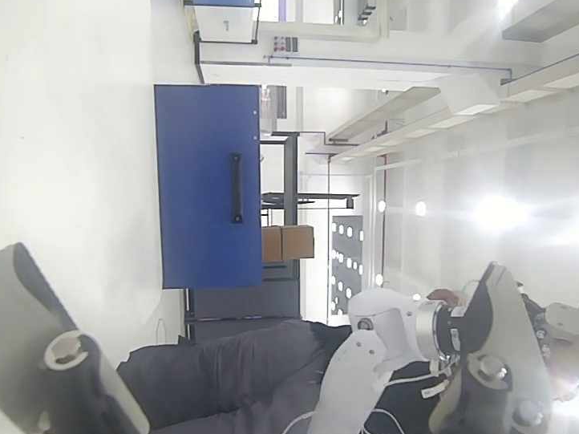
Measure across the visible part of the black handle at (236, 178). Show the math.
Actual size ≈ 13.7 cm
Opposite edges: (236, 152), (237, 223)
Apparent size = √((237 - 236)² + (223 - 152)²) = 71 px
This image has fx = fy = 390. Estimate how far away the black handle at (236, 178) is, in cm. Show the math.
Depth = focal length × actual size / apparent size = 390 × 13.7 / 71 = 75.3 cm
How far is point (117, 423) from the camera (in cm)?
7.4
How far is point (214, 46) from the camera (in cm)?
592.0
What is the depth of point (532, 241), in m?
5.338
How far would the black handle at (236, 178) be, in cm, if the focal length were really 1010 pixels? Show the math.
Depth = focal length × actual size / apparent size = 1010 × 13.7 / 71 = 194.9 cm
